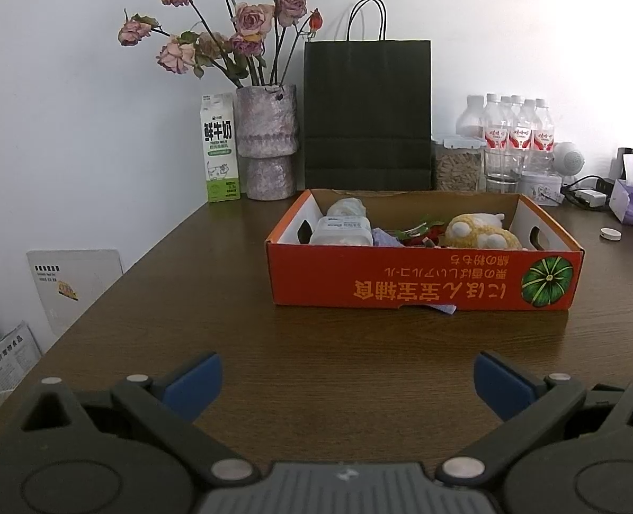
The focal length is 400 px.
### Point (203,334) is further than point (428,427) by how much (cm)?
12.9

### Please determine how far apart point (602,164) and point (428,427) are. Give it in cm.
93.3

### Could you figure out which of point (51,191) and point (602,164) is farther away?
point (51,191)

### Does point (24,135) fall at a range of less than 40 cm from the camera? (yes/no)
no

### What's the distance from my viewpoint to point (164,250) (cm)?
60.3

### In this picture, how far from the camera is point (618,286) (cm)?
40.6

